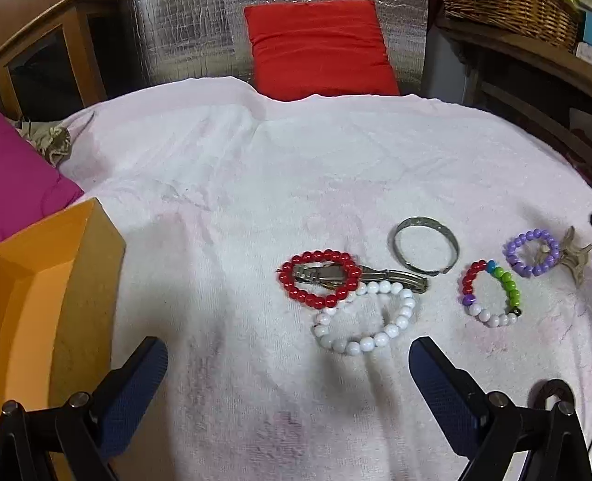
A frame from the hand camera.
Depth reading at point column 333, row 451? Round it. 13 centimetres
How far into the scene is point column 506, row 359, counting from the camera? Round it. 15 centimetres
So how far away from us is point column 118, row 102 in this picture? Round it. 49 centimetres
Point column 498, row 353 and point column 118, row 102: distance? Round it. 75 centimetres
